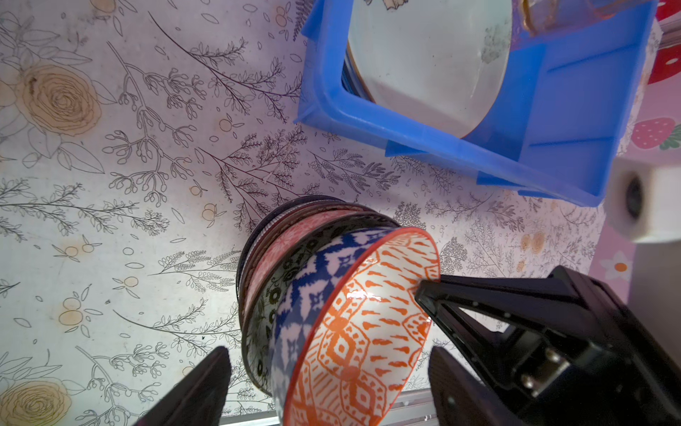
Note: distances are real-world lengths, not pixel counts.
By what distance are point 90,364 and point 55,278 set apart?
0.068 metres

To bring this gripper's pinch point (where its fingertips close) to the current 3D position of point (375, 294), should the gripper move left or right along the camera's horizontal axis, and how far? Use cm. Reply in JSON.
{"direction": "right", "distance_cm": 3.3}

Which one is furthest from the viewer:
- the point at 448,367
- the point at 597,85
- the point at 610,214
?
the point at 610,214

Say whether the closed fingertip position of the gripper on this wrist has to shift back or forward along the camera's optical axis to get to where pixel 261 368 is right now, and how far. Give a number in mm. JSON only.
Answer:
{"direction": "forward", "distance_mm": 23}

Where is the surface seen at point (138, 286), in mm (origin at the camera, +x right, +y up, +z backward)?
(-151, -46, -188)

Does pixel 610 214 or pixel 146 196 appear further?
pixel 610 214

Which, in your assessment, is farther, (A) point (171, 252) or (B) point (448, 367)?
(A) point (171, 252)

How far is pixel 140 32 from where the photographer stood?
0.538 feet

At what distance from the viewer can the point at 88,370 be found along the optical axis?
18.3 centimetres

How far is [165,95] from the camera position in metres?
0.175

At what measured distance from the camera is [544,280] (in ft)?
0.469

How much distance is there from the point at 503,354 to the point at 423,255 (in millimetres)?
78

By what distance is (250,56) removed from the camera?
193 mm

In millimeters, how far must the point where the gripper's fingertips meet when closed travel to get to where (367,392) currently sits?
82

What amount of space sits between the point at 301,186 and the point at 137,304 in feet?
0.526

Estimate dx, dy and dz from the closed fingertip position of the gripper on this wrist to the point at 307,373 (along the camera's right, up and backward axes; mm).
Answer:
(-13, -34, -51)

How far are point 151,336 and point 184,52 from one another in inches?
8.26

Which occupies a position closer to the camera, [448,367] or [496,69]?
[448,367]

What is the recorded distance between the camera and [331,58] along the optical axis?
122 millimetres

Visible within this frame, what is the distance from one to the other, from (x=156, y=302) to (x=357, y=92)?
229mm

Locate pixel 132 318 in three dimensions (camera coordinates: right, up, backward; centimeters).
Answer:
(-15.7, -7.0, -18.9)

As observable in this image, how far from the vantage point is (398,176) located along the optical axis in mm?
273

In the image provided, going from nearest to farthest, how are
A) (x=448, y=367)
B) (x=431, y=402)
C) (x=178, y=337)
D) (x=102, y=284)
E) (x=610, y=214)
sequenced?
(x=448, y=367) < (x=102, y=284) < (x=178, y=337) < (x=431, y=402) < (x=610, y=214)

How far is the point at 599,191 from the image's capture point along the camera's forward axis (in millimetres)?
275

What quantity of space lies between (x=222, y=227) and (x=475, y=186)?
12.72 inches

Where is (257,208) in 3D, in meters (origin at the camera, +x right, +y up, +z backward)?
(-0.066, 0.013, -0.215)

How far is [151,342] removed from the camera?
198 millimetres
